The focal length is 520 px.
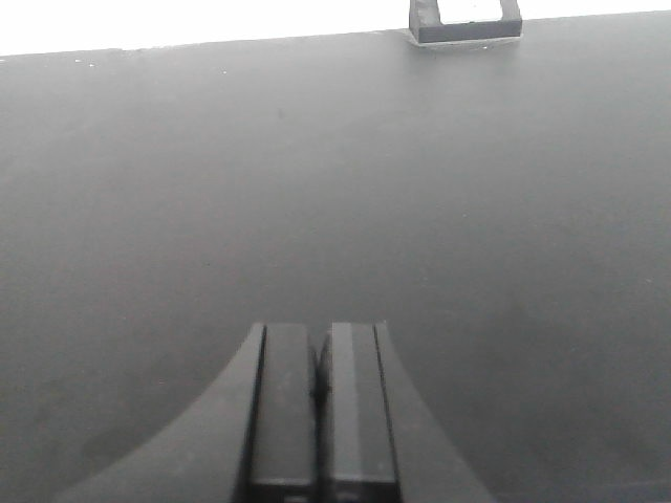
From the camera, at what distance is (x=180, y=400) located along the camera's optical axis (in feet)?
0.907

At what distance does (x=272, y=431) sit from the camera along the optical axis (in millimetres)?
86

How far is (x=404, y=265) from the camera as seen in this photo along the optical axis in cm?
34.0

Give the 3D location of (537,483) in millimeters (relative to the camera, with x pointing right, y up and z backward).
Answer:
(92, -110, -225)

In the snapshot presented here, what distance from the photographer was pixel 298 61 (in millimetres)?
736

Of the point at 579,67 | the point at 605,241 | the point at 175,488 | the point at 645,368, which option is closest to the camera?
the point at 175,488

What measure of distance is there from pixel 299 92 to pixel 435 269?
0.367m

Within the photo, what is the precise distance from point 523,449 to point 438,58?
572 millimetres

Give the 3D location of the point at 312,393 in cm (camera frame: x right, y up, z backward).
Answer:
(-0.2, -3.0, -9.5)

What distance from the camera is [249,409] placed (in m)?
0.086

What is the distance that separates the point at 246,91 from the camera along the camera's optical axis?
0.646 meters

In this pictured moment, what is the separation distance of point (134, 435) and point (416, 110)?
423 mm

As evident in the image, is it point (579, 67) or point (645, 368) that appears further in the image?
point (579, 67)

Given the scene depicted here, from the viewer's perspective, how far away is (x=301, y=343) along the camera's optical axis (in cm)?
10.6

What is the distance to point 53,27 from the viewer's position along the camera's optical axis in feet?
2.818

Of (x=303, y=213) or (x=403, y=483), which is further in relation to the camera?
(x=303, y=213)

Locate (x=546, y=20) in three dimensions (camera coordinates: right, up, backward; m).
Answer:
(0.357, 0.333, -0.835)

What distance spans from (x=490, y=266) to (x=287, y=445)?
10.74 inches

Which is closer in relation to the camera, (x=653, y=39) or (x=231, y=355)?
(x=231, y=355)

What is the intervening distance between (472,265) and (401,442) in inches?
10.44

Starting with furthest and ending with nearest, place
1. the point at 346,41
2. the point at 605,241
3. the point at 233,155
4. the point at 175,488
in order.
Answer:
the point at 346,41 → the point at 233,155 → the point at 605,241 → the point at 175,488

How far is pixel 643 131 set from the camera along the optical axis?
19.39 inches

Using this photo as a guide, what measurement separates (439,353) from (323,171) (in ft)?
0.732
